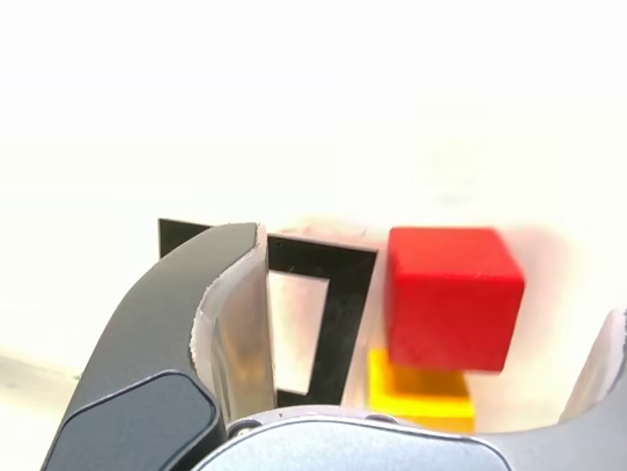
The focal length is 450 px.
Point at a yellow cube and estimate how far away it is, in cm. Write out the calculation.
Location: (428, 397)
Edges: (369, 378), (473, 409)
Size in the image = √((473 - 369)² + (409 - 378)²) = 109 px
True size ≈ 4.3 cm
Distance = focal length × true size / size in the image = 450 × 4.3 / 109 = 17.8 cm
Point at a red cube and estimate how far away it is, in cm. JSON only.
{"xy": [454, 280], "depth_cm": 14.6}
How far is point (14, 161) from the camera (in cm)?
20.2
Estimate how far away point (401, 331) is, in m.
0.16
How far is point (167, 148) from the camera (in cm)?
18.6
